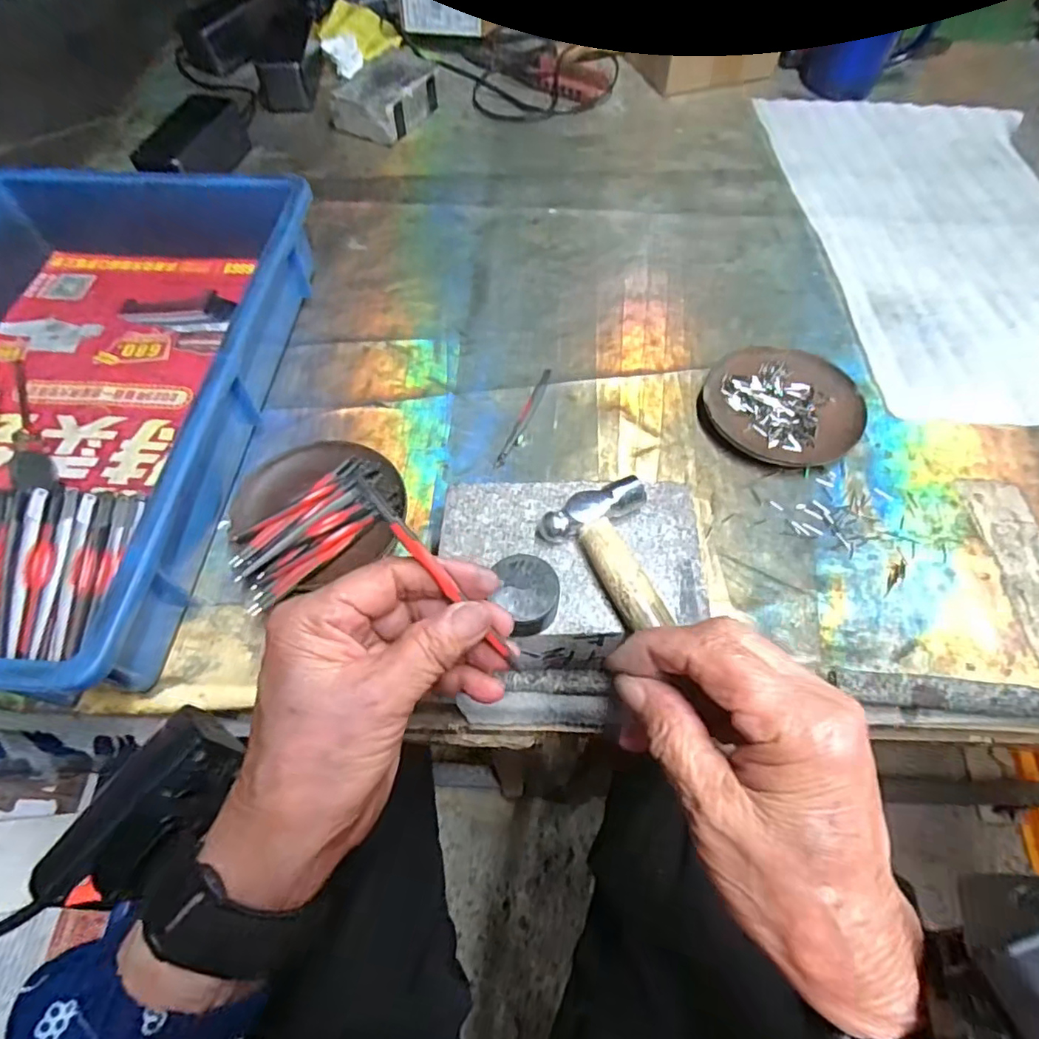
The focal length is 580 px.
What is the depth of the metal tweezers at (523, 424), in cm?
45.0
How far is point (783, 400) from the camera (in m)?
0.439
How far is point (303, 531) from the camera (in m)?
0.385
